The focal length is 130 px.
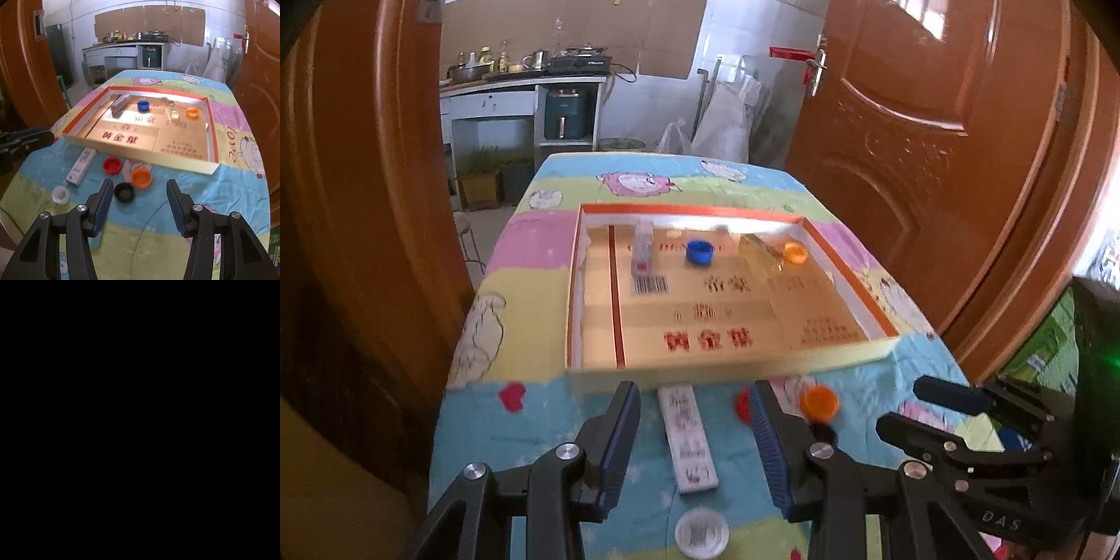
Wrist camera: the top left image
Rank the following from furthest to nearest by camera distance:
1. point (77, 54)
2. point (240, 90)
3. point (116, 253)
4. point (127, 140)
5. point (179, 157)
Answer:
point (77, 54), point (240, 90), point (127, 140), point (179, 157), point (116, 253)

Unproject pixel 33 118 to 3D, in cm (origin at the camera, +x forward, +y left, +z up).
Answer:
(26.3, 27.7, 6.0)

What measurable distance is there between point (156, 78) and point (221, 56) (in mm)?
1056

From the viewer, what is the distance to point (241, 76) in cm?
68.3

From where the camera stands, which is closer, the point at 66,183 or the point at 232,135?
the point at 66,183

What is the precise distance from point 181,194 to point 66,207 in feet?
0.593

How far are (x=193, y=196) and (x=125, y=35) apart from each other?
7.664 feet

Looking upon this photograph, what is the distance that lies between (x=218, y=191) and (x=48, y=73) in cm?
46.2

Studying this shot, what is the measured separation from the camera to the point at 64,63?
2.046m

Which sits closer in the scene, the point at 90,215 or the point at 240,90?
the point at 90,215

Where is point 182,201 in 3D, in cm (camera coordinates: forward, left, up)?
(8.1, -2.9, -4.2)

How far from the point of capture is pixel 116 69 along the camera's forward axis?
1917 millimetres

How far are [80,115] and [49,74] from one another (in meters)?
0.160

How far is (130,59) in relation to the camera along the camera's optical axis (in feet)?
5.719

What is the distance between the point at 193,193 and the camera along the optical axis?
0.177 metres

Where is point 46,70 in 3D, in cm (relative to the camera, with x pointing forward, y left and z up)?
(24.9, 24.6, 18.9)

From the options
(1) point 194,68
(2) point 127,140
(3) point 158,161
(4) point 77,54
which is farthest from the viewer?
(4) point 77,54

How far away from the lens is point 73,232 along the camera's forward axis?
5.0 cm

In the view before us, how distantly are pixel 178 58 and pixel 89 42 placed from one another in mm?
1657

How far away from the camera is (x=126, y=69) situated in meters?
1.877

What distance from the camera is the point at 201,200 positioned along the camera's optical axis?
0.166m

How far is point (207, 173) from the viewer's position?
19.4 cm
